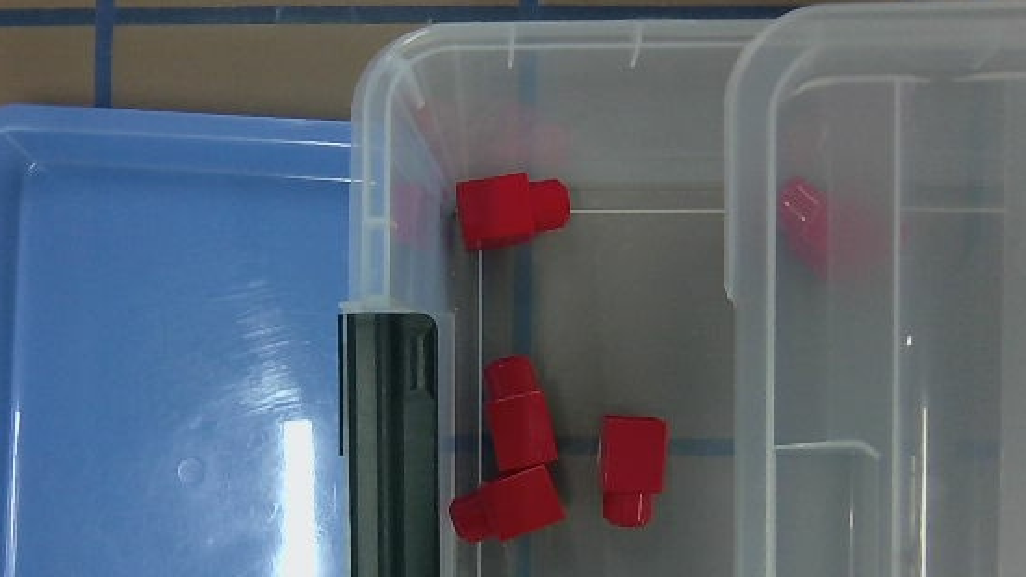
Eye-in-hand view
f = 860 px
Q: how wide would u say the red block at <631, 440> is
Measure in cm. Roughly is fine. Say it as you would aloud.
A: Three centimetres
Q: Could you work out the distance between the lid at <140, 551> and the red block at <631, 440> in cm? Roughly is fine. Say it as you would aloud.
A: Twenty-eight centimetres
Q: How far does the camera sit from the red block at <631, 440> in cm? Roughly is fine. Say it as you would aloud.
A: Forty-four centimetres
